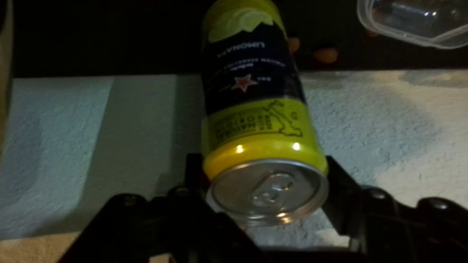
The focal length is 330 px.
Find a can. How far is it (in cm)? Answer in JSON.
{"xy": [255, 88], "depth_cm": 15.1}
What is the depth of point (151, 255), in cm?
11.9
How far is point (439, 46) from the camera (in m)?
0.21
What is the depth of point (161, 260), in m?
0.18
